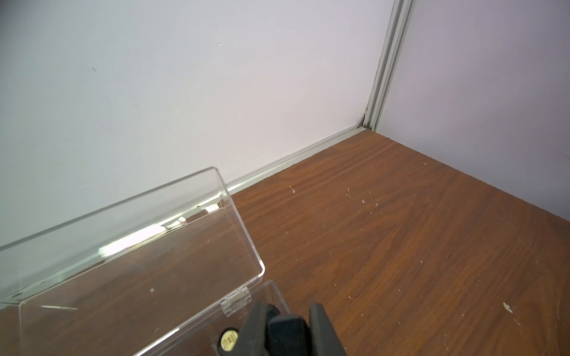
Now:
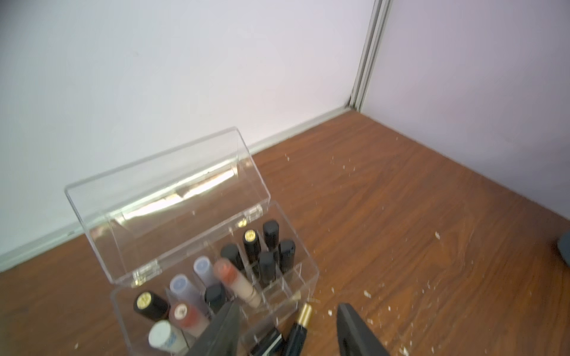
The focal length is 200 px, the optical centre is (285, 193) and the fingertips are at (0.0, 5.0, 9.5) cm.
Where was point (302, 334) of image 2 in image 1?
out of view
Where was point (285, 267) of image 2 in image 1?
out of view
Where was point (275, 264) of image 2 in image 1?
out of view
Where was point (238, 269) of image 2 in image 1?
out of view
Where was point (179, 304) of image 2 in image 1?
out of view
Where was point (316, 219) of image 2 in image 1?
[331, 280]
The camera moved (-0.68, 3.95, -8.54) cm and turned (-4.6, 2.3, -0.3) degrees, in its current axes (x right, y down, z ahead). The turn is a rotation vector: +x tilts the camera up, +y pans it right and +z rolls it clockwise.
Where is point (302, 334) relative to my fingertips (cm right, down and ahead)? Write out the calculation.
Same point in image 1: out of view, so can't triangulate
Estimated depth ~ 23.0 cm
Right of the camera ~ 1.9 cm
Down from the camera ~ 15.1 cm
From the fingertips = (right, down, depth) - fingertips = (1.9, 15.1, 23.0) - (0.0, 5.0, 9.5) = (1.9, 10.1, 13.5) cm
Is that point where the fingertips would close? no
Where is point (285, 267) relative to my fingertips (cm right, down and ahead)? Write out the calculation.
Same point in image 1: out of view, so can't triangulate
Estimated depth ~ 25.0 cm
Right of the camera ~ 0.0 cm
Down from the camera ~ 8.6 cm
From the fingertips = (right, down, depth) - fingertips = (0.0, 8.6, 25.0) - (0.0, 5.0, 9.5) = (0.0, 3.6, 15.5) cm
Is that point where the fingertips would close? no
